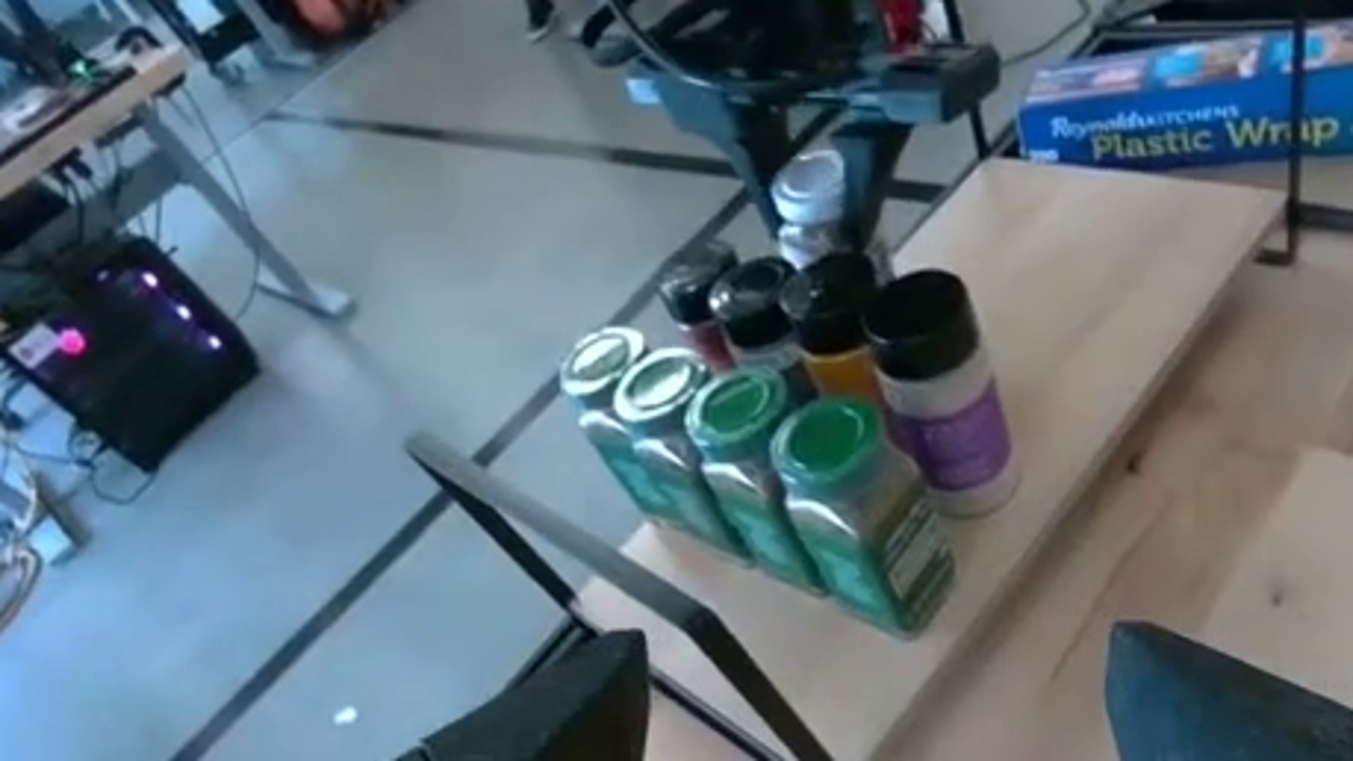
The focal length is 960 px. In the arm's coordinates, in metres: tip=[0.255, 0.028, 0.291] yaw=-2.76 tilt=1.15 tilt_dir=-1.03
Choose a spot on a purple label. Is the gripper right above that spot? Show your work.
Purple label: pixel (959, 443)
Where the gripper would land: below the picture
Gap right in the picture: about 0.002 m
Gap up in the picture: about 0.245 m
Picture right, in the arm's axes = (cos(yaw), sin(yaw)) = (cos(-2.76), sin(-2.76)) = (-0.928, -0.372)
Picture up, in the arm's axes = (-sin(yaw), cos(yaw)) = (0.372, -0.928)
Move = gap right * picture right + gap up * picture up = 0.002 * (-0.928, -0.372) + 0.245 * (0.372, -0.928) = (0.089, -0.228) m
Goal = tip + move = (0.255, 0.028) + (0.089, -0.228) = (0.344, -0.200) m
Length of the move = sqrt(0.089^2 + (-0.228)^2) = 0.245 m
Lined up (within 0.02 m)? 0.245 >= 0.02, so no
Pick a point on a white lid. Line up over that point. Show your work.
White lid: pixel (809, 187)
Where the gripper would land: below the picture
Gap right in the picture: about -0.041 m
Gap up in the picture: about 0.386 m
Picture right, in the arm's axes = (cos(yaw), sin(yaw)) = (cos(-2.76), sin(-2.76)) = (-0.928, -0.372)
Picture up, in the arm's axes = (-sin(yaw), cos(yaw)) = (0.372, -0.928)
Move = gap right * picture right + gap up * picture up = -0.041 * (-0.928, -0.372) + 0.386 * (0.372, -0.928) = (0.182, -0.343) m
Goal = tip + move = (0.255, 0.028) + (0.182, -0.343) = (0.437, -0.315) m
Length of the move = sqrt(0.182^2 + (-0.343)^2) = 0.388 m
Lined up to begin with (within 0.02 m)? 0.388 >= 0.02, so no
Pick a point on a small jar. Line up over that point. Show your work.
Small jar: pixel (868, 526)
Where the gripper would land: below the picture
Gap right in the picture: about -0.035 m
Gap up in the picture: about 0.186 m
Picture right, in the arm's axes = (cos(yaw), sin(yaw)) = (cos(-2.76), sin(-2.76)) = (-0.928, -0.372)
Picture up, in the arm's axes = (-sin(yaw), cos(yaw)) = (0.372, -0.928)
Move = gap right * picture right + gap up * picture up = -0.035 * (-0.928, -0.372) + 0.186 * (0.372, -0.928) = (0.102, -0.160) m
Goal = tip + move = (0.255, 0.028) + (0.102, -0.160) = (0.357, -0.132) m
Length of the move = sqrt(0.102^2 + (-0.160)^2) = 0.190 m
Lined up to begin with (within 0.02 m)? 0.190 >= 0.02, so no
